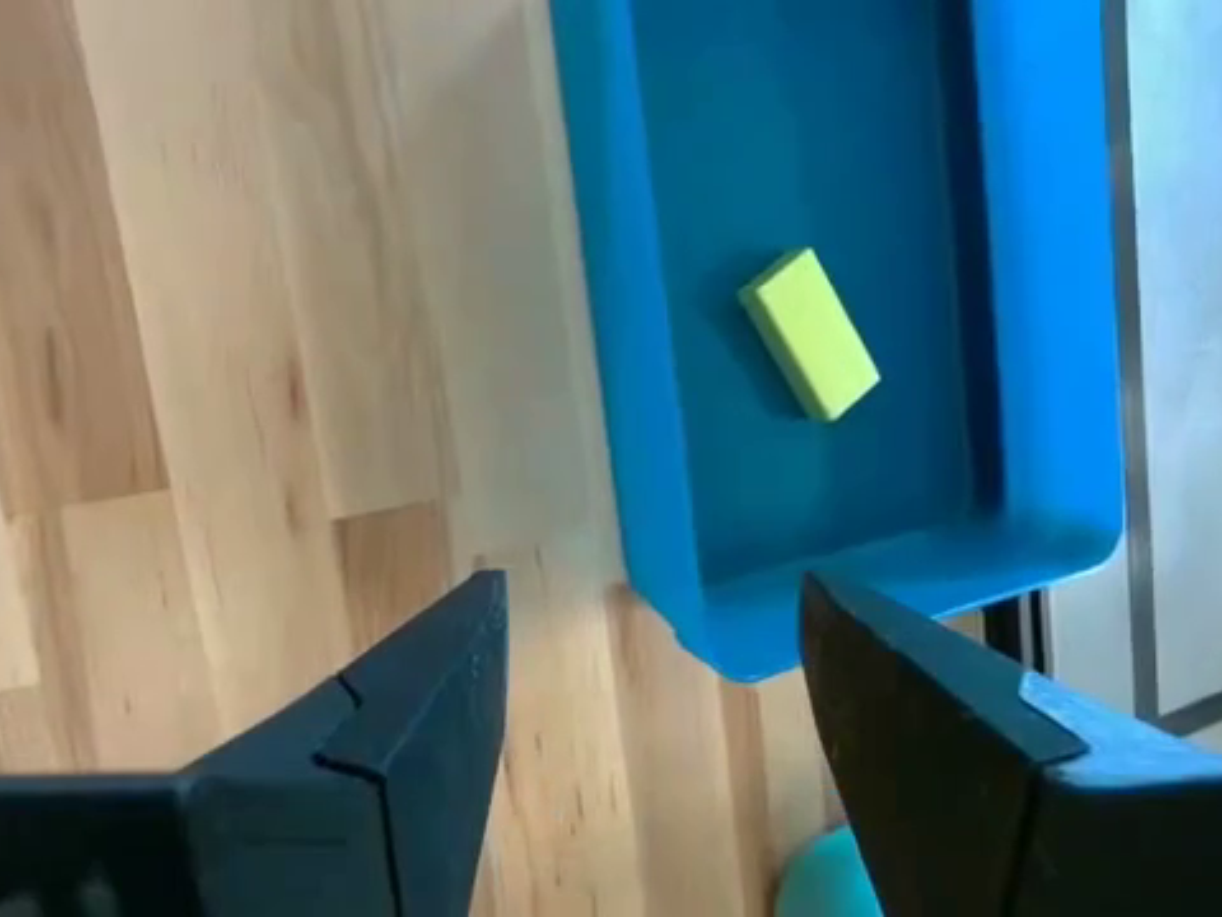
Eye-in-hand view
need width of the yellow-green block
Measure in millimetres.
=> Approximately 33 mm
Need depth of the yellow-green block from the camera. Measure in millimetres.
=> Approximately 310 mm
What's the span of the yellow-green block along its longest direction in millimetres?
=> Approximately 64 mm
